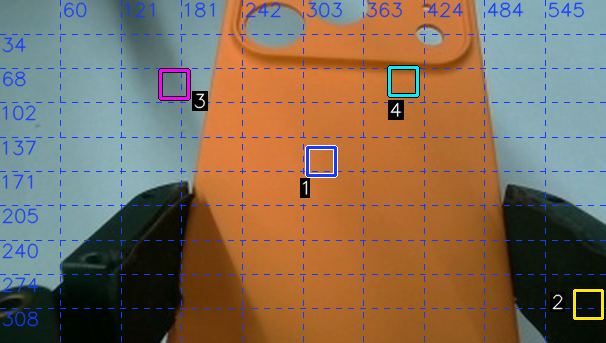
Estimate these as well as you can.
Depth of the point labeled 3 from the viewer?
232 millimetres
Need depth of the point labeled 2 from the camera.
61 millimetres
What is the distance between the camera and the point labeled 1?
89 millimetres
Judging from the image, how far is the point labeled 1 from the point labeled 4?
28 millimetres
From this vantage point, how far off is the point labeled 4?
96 millimetres
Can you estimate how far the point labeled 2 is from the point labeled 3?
219 millimetres
